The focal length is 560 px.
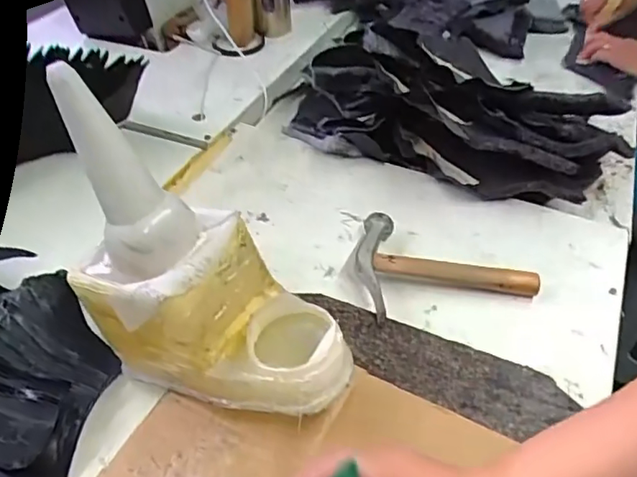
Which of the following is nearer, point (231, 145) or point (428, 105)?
point (428, 105)

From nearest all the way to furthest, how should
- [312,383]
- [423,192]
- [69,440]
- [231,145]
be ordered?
[312,383]
[69,440]
[423,192]
[231,145]

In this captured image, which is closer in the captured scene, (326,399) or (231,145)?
(326,399)

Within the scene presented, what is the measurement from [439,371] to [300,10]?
815mm

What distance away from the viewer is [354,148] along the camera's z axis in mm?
725

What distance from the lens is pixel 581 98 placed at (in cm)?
62.8

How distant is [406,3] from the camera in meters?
1.11

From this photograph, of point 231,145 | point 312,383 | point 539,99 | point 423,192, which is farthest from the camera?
point 231,145

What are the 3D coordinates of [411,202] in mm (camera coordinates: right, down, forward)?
(114, -45, 686)

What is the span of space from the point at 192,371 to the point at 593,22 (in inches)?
41.81

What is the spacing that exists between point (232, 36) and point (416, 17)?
1.151 ft

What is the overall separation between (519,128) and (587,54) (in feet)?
1.58

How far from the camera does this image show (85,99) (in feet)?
1.21

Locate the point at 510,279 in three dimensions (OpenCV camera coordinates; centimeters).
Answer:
(19.4, 4.1, 56.5)

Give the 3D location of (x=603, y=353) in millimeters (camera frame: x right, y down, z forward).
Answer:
(268, 109, 526)

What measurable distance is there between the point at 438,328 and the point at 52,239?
1.267 feet

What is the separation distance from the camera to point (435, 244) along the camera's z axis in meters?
0.62

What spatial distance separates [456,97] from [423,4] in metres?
0.47

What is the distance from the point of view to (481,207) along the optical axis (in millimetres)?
677

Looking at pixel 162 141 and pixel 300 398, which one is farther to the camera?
pixel 162 141

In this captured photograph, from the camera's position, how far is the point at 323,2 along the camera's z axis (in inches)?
43.03

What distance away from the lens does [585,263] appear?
60.7cm

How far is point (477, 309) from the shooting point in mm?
565
